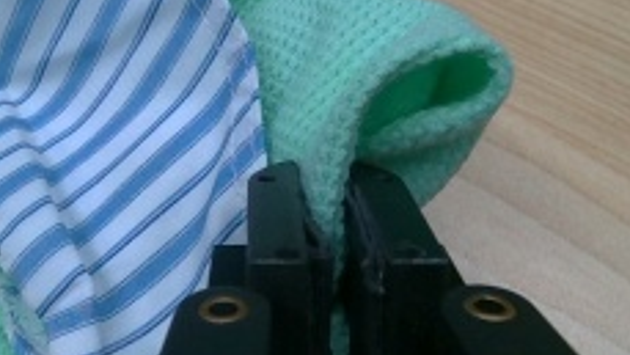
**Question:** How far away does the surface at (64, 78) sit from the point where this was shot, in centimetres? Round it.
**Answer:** Approx. 12 centimetres.

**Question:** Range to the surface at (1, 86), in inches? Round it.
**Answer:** Approx. 5 inches.

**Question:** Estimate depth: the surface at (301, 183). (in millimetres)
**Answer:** Approx. 94 millimetres.

